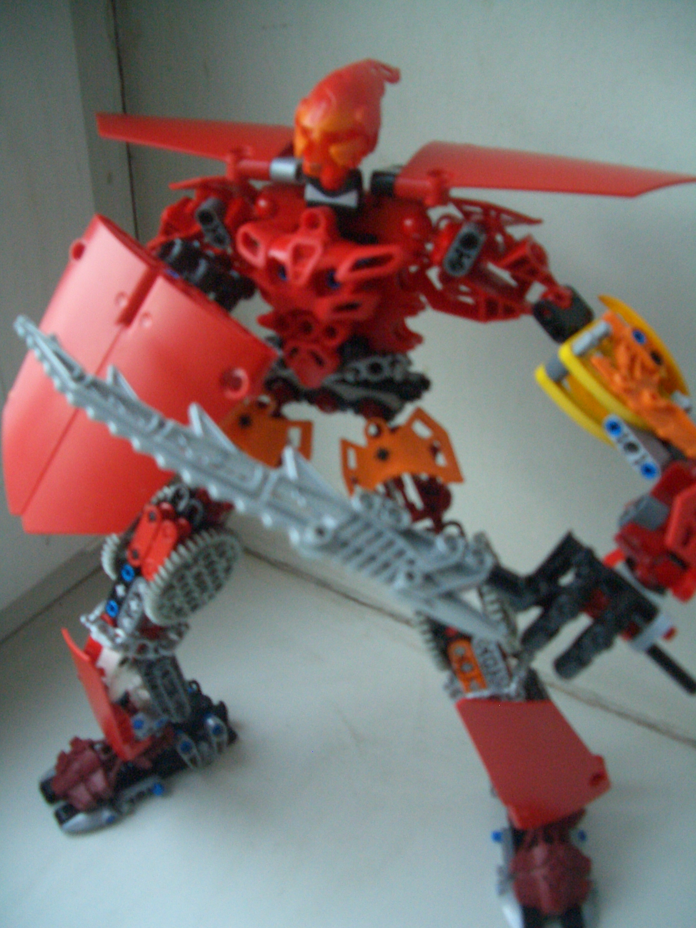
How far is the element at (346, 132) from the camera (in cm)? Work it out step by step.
Opposite edges: (370, 59), (323, 189)
Real size ≈ 4.1 cm
Size in the image = √((370 − 323)² + (189 − 59)²) = 138 px
Focal length ≈ 940 px
Depth = focal length × real size ÷ size in the image = 940 × 4.1 ÷ 138 = 27.9 cm
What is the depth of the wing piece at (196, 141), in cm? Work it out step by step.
Opposite edges: (98, 131), (291, 145)
Real size ≈ 6.6 cm
Size in the image = √((291 − 98)² + (145 − 131)²) = 194 px
Depth = focal length × real size ÷ size in the image = 940 × 6.6 ÷ 194 = 32.0 cm
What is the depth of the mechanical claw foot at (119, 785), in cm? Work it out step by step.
Opposite edges: (47, 803), (225, 705)
Real size ≈ 7.6 cm
Size in the image = √((225 − 47)² + (803 − 705)²) = 203 px
Depth = focal length × real size ÷ size in the image = 940 × 7.6 ÷ 203 = 35.2 cm
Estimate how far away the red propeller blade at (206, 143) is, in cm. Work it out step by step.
Opposite edges: (98, 130), (291, 144)
Real size ≈ 6.6 cm
Size in the image = √((291 − 98)² + (144 − 130)²) = 194 px
Depth = focal length × real size ÷ size in the image = 940 × 6.6 ÷ 194 = 32.0 cm
